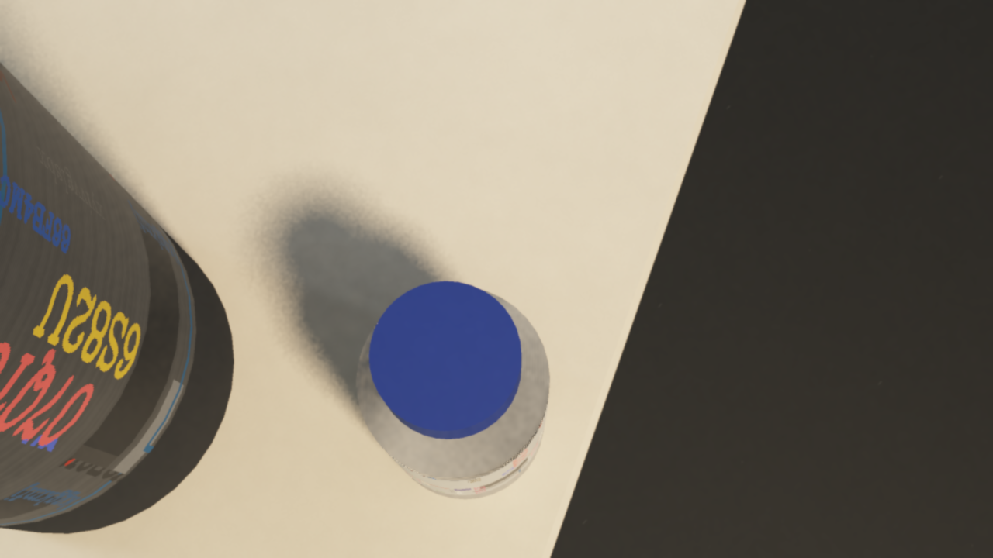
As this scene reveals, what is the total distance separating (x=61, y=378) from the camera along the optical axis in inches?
8.58

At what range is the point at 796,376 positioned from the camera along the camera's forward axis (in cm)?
113.3

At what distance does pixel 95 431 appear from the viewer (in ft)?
0.805

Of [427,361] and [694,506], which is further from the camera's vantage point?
[694,506]

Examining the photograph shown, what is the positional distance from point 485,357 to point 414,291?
0.020m

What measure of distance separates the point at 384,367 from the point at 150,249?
0.210 feet

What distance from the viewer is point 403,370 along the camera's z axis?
234mm

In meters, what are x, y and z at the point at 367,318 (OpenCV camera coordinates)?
(-0.036, 0.011, 0.330)

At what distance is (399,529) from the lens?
315 mm

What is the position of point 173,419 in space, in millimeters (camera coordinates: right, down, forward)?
(-77, 34, 285)

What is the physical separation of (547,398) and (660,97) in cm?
12.2

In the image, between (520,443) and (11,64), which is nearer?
(520,443)

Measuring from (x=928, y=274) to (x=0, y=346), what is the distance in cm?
108.5

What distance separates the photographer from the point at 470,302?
237 millimetres

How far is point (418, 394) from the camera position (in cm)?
23.3

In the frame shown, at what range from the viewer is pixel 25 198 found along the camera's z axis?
18.9 centimetres

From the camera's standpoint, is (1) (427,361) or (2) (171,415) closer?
(1) (427,361)

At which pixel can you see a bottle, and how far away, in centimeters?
[455, 388], 23.3 centimeters
